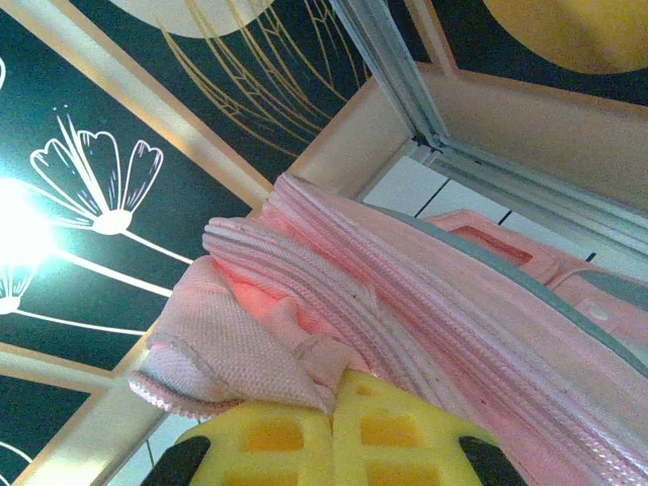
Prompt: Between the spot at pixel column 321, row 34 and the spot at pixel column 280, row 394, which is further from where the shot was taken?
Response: the spot at pixel column 321, row 34

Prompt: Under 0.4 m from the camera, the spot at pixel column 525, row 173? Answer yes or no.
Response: no

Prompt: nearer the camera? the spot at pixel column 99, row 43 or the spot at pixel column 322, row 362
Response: the spot at pixel column 322, row 362

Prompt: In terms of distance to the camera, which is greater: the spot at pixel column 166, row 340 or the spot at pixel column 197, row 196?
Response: the spot at pixel column 197, row 196

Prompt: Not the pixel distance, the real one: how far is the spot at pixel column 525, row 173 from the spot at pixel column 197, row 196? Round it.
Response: 0.41 m

